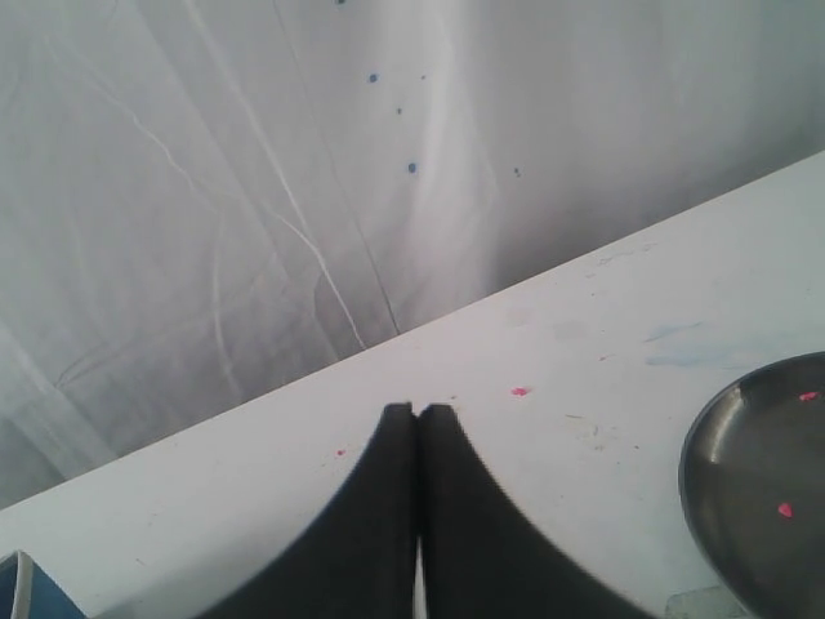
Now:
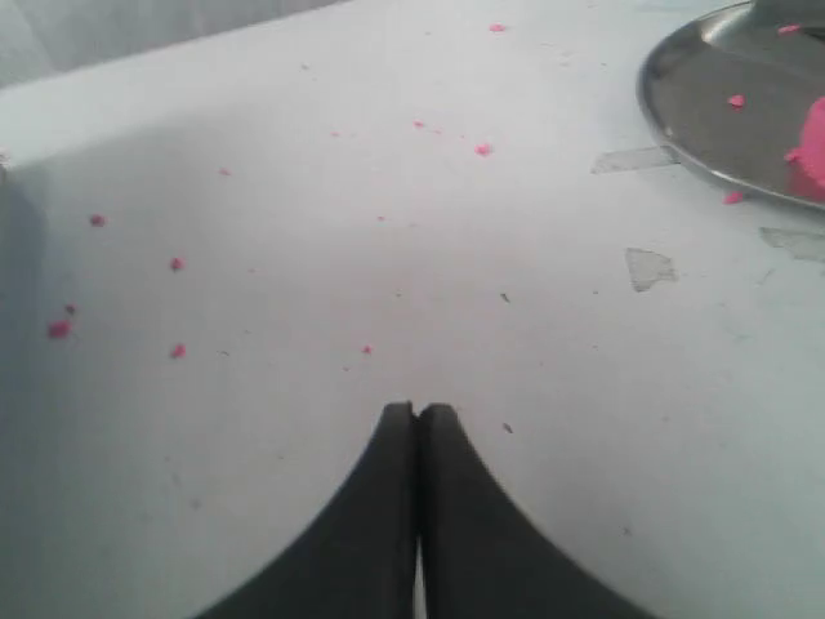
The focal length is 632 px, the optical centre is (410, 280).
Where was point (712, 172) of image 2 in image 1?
out of view
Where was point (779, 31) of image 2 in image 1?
[801, 399]
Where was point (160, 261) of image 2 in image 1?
out of view
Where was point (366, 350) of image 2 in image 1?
out of view
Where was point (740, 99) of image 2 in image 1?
[788, 509]
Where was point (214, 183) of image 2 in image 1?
out of view
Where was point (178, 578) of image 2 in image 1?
out of view
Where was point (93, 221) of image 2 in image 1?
out of view
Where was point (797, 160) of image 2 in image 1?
out of view
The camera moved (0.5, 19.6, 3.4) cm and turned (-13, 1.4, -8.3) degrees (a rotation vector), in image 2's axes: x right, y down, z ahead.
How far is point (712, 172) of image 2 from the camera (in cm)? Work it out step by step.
In image 1: out of view, so can't triangulate
Depth ≈ 34.2 cm
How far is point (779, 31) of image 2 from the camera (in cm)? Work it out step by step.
In image 1: (801, 399)
Lens distortion: small
With the camera's turn undone = (801, 399) rotated by (13, -1.4, 8.3) degrees = (760, 306)
Disparity in y = 306 - 31 = 275 px
Pixels from centre = 306 - 280 = 26 px
Depth = (focal length * move down - pixels from centre * move ahead) / disparity = (632 * 19.6 - 26 * 3.4) / 275 = (12387.2 - 88.4) / 275 = 12298.8 / 275 = 44.7 cm
